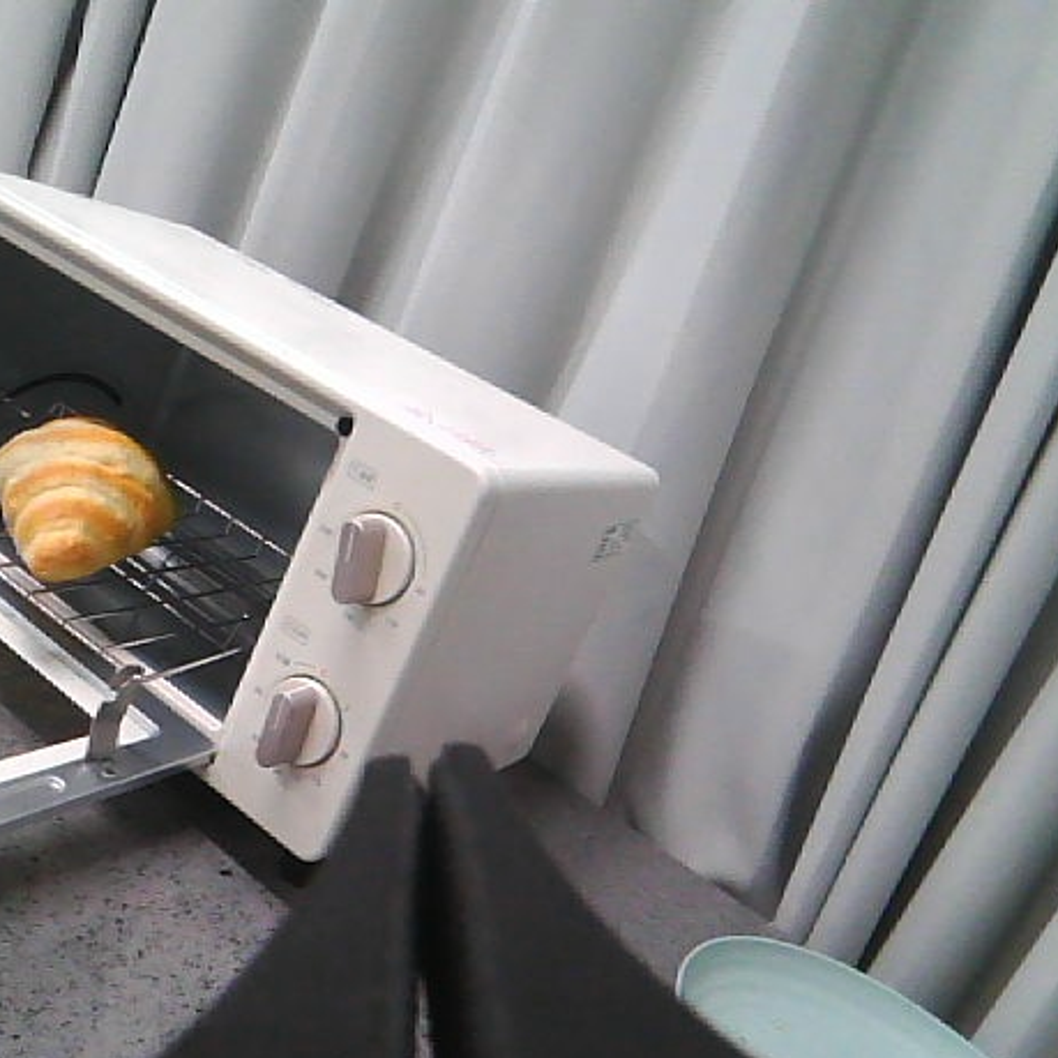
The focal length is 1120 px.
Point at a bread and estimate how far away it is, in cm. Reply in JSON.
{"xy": [86, 496], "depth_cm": 48.7}
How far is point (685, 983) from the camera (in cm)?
50.3
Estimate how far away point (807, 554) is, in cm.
64.4
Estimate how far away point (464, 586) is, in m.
0.433
